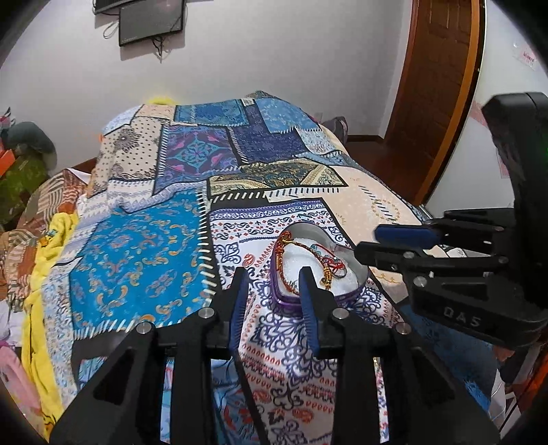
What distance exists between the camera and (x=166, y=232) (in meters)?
0.26

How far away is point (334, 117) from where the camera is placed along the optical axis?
163.9 cm

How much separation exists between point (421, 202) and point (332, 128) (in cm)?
83.8

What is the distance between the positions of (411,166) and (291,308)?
198.5cm

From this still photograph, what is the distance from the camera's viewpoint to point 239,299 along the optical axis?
0.312 ft

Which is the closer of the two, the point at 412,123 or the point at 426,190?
the point at 426,190

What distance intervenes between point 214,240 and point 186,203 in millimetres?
122

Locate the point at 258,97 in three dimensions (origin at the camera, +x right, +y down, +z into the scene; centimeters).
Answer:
(-6.0, -46.3, 69.7)

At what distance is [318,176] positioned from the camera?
14.49 inches

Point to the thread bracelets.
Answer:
[327,272]

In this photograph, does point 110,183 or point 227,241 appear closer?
point 227,241

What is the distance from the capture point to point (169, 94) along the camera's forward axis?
1035 mm

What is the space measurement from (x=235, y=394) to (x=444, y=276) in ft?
0.58

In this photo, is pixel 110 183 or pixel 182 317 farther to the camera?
pixel 110 183

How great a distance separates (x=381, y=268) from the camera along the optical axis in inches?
4.90

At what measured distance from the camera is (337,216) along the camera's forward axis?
0.965ft

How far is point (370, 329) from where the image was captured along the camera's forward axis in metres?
0.07

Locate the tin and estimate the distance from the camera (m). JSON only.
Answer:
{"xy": [356, 278], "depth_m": 0.190}

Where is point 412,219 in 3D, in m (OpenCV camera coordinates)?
(0.237, -0.002, 0.306)
